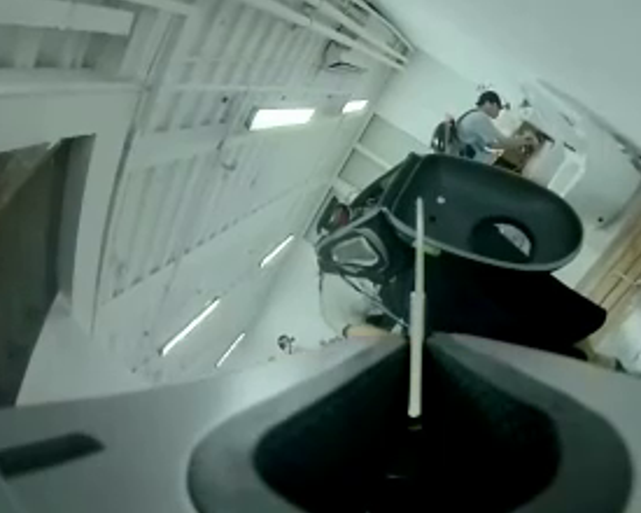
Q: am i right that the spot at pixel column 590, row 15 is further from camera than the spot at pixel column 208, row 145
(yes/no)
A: No.
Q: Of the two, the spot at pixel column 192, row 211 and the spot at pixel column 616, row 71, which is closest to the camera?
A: spot at pixel column 616, row 71
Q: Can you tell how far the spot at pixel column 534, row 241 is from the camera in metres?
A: 0.74
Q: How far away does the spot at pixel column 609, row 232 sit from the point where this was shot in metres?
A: 1.78
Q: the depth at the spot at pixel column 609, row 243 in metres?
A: 1.67
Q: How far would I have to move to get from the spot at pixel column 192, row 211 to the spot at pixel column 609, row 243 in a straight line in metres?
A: 3.20
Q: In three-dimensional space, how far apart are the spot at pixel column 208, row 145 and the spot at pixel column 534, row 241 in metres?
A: 2.43
